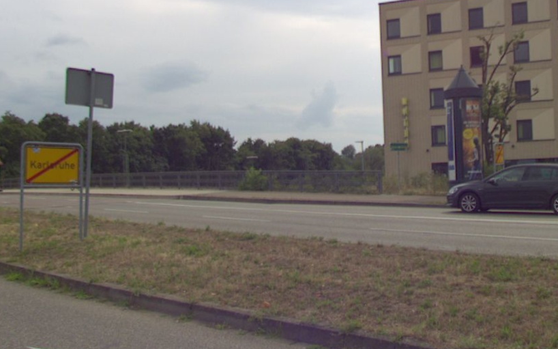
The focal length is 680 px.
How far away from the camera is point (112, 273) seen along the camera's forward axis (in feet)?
29.6

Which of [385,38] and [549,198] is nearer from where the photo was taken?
[549,198]

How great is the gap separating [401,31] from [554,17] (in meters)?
11.1

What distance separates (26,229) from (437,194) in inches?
765

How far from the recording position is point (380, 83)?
52354 millimetres

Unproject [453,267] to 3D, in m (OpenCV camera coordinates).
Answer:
(1.99, 1.02, 7.64)

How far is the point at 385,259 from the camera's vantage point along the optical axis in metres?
8.26

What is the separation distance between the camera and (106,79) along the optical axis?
12023mm

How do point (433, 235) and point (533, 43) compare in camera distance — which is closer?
point (433, 235)

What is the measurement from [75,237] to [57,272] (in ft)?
9.51

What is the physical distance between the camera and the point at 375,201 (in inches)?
1045

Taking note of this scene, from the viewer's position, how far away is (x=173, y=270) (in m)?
8.81

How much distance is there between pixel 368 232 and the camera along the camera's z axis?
1377 centimetres

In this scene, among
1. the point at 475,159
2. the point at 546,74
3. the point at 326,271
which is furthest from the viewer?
the point at 546,74

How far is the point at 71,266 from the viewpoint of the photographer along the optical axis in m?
9.68

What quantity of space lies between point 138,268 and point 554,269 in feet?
17.0

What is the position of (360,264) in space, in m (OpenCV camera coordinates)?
(0.99, 1.05, 8.14)

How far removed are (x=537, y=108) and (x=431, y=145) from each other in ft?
26.3

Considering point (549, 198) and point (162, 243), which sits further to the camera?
point (549, 198)

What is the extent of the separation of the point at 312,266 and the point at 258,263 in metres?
0.78

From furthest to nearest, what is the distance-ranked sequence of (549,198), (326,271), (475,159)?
(475,159)
(549,198)
(326,271)

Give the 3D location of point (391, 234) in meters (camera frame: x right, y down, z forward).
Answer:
(2.23, 1.14, 13.26)

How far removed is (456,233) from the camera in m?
13.2
